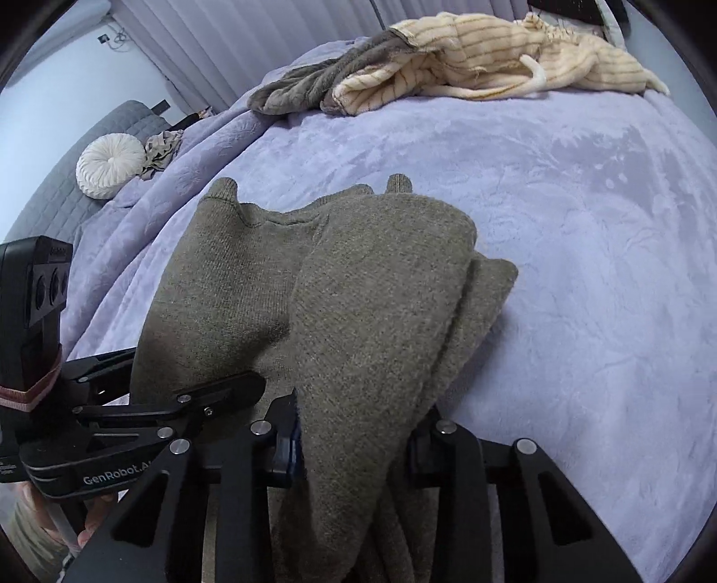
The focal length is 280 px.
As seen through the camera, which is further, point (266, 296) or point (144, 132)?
point (144, 132)

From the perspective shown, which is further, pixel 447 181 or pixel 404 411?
pixel 447 181

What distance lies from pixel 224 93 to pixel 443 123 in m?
1.892

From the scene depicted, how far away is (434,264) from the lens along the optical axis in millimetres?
82

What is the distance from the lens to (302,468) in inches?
2.81

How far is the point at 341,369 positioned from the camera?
0.080m

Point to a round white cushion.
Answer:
(110,167)

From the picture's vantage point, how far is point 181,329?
0.122 metres

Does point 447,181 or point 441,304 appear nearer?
point 441,304

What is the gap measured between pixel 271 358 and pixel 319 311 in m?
0.062

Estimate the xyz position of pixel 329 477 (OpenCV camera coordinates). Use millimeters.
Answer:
(-6, 49, 68)

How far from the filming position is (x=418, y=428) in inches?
3.04

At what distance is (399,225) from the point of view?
0.097 m

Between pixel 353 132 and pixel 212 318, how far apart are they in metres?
0.263

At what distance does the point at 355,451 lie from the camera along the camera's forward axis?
0.070 metres

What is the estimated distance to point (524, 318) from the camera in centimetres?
12.9

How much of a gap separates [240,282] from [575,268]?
19.5cm

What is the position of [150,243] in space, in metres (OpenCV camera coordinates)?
(-0.383, -0.123, 0.418)
